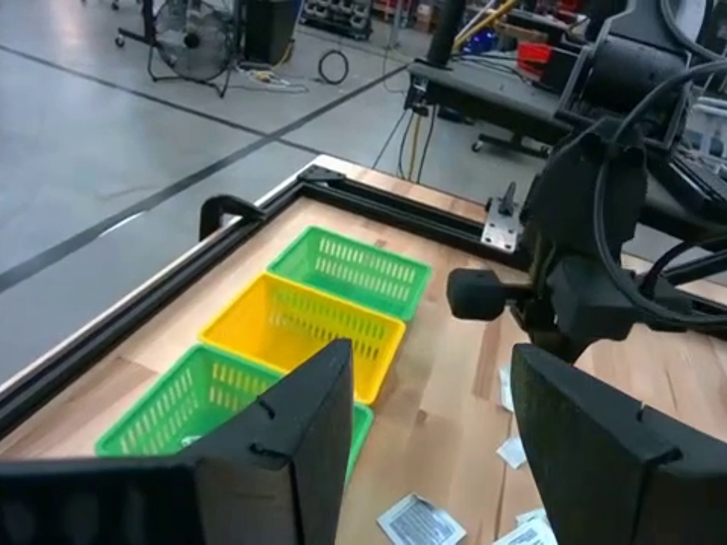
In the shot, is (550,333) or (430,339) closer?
(550,333)

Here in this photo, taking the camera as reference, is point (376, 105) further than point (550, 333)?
Yes

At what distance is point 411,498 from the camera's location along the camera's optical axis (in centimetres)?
37.5

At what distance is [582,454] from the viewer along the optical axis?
7.3cm

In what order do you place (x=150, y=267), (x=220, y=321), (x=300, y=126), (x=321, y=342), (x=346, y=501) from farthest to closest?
(x=300, y=126) > (x=150, y=267) > (x=321, y=342) > (x=220, y=321) > (x=346, y=501)

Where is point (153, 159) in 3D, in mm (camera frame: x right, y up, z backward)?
(-1106, 597, -2664)

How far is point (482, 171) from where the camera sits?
129.36 inches

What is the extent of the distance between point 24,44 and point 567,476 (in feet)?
15.46

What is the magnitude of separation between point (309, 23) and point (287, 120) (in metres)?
2.56

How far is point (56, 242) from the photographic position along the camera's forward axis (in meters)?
1.95

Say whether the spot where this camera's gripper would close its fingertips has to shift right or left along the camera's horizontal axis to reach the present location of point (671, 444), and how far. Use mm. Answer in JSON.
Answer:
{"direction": "right", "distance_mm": 23}

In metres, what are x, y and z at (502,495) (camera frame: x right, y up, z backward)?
(0.114, -0.183, -0.392)

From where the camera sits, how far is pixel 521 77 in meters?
1.15

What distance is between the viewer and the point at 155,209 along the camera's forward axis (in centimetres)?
226.1

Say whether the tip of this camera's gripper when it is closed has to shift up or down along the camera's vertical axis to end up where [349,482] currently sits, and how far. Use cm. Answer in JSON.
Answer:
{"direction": "down", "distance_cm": 14.2}

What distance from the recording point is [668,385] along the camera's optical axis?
0.55 meters

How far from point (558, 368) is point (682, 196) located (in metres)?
1.00

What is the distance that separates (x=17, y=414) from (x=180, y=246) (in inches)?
69.74

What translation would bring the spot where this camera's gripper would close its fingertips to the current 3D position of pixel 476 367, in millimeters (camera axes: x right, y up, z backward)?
(103, -80, -405)

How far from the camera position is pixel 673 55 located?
318mm

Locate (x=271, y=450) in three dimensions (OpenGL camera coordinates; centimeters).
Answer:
(-1.1, -2.2, -6.1)

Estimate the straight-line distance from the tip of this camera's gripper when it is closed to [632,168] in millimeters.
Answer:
224

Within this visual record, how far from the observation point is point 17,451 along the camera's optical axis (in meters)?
0.36

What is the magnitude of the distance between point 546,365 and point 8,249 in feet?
7.32

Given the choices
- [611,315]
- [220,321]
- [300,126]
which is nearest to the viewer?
[611,315]

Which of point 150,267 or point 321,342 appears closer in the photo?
point 321,342

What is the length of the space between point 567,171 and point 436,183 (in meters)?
2.76
